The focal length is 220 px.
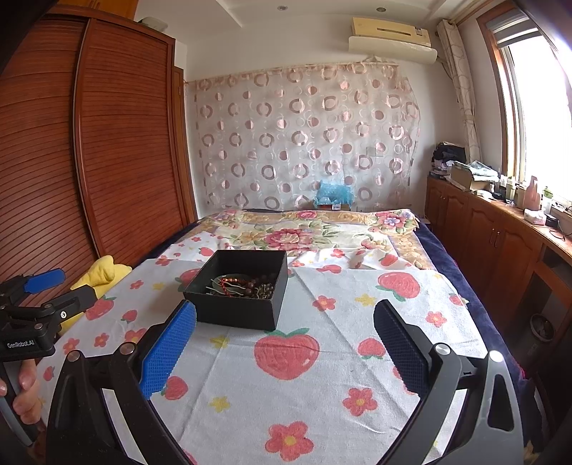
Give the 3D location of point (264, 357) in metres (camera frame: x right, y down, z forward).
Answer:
(-0.025, 0.140, 0.238)

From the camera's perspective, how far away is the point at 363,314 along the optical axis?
28.9cm

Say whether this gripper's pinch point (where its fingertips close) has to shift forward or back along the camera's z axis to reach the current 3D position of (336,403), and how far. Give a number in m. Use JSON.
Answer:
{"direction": "forward", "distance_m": 0.045}

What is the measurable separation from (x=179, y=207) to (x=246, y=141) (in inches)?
41.97

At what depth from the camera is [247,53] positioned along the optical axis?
160.7 cm

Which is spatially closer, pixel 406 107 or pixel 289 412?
pixel 289 412

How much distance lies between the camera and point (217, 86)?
178.0 centimetres

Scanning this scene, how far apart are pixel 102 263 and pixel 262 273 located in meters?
0.575

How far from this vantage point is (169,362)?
7.4 cm

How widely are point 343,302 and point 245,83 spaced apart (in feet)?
7.309

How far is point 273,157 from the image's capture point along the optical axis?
80.04 inches

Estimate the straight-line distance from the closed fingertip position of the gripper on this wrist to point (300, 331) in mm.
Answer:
168

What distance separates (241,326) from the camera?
28.3 cm

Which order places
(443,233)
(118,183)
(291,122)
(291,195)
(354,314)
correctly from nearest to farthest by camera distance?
(354,314), (118,183), (443,233), (291,122), (291,195)

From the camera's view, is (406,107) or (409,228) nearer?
(409,228)

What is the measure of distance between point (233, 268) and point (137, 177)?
0.949 meters

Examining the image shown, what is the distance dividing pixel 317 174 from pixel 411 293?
74.57 inches

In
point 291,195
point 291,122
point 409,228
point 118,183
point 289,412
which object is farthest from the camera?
point 291,195

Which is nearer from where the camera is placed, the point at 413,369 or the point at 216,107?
the point at 413,369

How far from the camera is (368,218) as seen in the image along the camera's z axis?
4.401 feet

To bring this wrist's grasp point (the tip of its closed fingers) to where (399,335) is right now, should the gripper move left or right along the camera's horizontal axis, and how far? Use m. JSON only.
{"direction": "right", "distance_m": 0.047}

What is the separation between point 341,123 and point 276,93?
67.5cm

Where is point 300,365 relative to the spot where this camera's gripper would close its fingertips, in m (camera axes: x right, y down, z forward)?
(0.017, 0.107, 0.096)

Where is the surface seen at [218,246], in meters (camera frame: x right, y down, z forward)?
(-0.344, 0.027, 1.113)

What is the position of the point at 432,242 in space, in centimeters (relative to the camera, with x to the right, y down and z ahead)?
(79.2, 0.9, 99.7)

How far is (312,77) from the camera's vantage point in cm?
163.4

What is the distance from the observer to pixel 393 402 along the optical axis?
160mm
